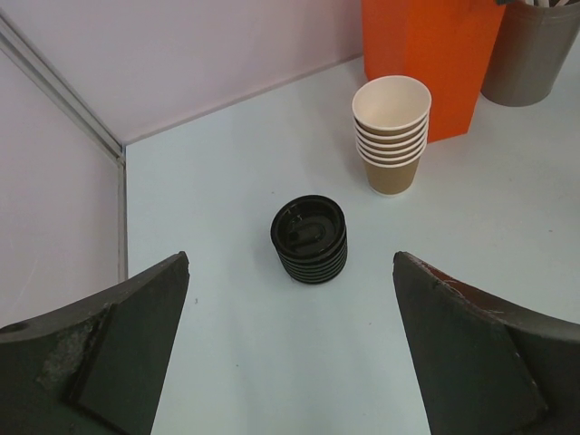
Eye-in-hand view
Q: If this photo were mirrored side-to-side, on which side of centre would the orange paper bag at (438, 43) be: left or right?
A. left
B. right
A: A
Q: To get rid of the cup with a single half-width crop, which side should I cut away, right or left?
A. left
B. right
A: B
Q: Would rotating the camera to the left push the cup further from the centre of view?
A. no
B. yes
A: B
